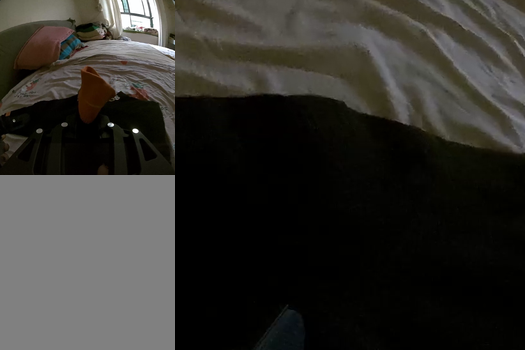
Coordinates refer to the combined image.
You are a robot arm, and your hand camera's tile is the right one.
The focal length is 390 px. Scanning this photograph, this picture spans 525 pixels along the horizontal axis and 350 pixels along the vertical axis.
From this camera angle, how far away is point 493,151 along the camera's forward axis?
0.267 meters

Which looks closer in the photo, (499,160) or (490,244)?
(490,244)

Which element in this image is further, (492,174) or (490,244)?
(492,174)

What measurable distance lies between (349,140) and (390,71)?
8.8cm

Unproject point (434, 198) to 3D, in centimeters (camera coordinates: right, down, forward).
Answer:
(4.7, 1.3, 21.9)

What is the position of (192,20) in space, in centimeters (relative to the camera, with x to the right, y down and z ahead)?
(-10.7, -9.7, 22.7)

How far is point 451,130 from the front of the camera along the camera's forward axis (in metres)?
0.272

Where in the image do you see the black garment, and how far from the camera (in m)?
(347, 282), 0.170 m

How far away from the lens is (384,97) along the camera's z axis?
25.9 cm

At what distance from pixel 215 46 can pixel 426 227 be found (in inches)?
6.51

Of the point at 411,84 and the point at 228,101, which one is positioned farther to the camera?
the point at 411,84

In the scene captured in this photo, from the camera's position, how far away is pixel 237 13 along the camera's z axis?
0.804ft

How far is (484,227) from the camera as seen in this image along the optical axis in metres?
0.223

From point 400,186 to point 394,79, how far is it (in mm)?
96

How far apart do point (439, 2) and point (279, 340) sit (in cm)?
35.1

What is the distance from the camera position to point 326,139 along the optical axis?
207 mm

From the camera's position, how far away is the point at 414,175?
0.222 metres

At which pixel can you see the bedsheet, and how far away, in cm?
(398, 5), 32.3 cm

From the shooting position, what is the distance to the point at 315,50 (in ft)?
0.830
